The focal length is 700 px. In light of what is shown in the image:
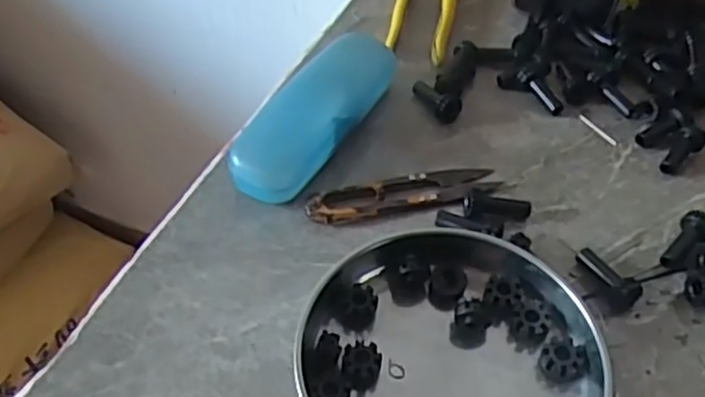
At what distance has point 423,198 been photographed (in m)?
0.415

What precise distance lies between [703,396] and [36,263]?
111.7cm

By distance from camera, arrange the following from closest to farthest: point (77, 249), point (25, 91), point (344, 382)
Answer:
point (344, 382), point (25, 91), point (77, 249)

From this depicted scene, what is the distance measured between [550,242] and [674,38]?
22.8 centimetres

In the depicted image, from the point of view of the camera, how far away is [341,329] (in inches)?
14.19

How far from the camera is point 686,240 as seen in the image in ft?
1.286

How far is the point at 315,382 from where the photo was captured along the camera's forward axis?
12.60 inches

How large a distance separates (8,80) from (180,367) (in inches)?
36.72

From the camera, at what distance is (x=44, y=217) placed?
4.005ft

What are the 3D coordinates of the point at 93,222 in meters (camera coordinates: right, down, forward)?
(-0.496, 0.045, 1.338)

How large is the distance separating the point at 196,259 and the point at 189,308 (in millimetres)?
32

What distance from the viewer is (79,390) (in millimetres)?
335

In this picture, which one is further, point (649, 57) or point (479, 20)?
point (479, 20)

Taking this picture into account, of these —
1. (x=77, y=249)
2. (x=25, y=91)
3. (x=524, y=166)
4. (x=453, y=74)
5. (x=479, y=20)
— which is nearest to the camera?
(x=524, y=166)

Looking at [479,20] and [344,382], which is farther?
[479,20]

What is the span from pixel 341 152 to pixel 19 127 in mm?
760

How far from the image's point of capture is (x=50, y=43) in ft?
3.557

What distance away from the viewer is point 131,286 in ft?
1.233

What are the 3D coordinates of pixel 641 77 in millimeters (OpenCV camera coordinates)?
(206, -86, 498)

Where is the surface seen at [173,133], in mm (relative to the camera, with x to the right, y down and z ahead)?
(-308, -111, 1201)

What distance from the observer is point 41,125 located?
1.139 meters

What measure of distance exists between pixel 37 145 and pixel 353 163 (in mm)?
779

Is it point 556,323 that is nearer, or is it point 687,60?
point 556,323
